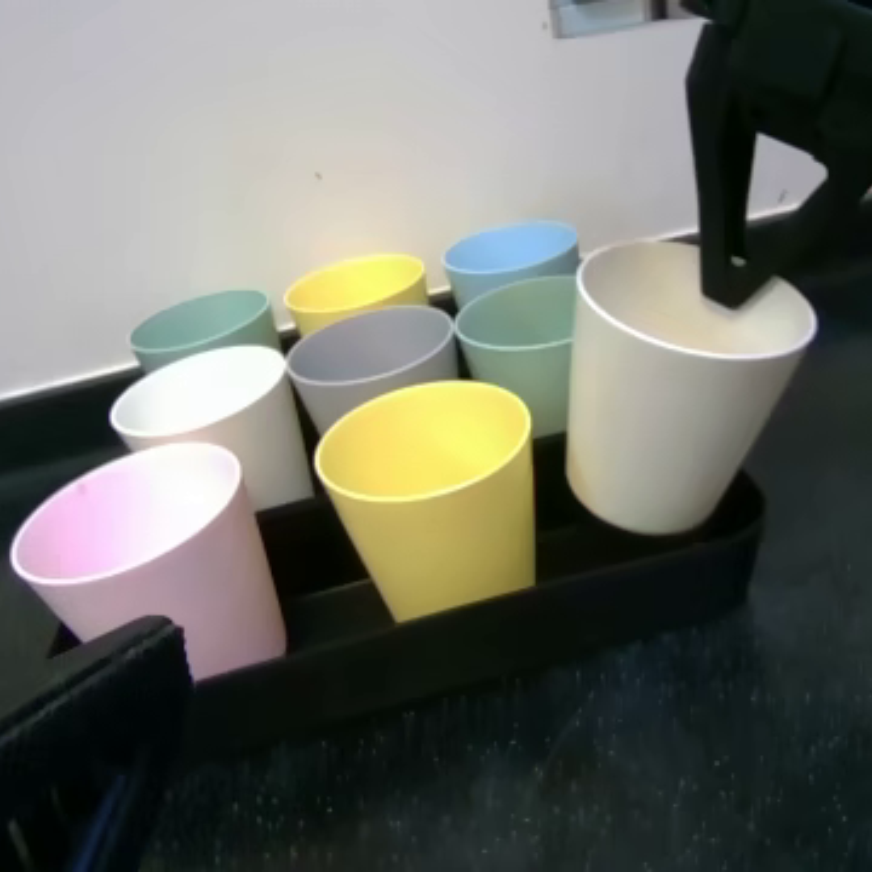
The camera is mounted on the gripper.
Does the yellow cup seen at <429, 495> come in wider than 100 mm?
no
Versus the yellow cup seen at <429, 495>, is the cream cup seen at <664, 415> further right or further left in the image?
right
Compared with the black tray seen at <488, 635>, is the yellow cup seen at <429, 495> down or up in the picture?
up
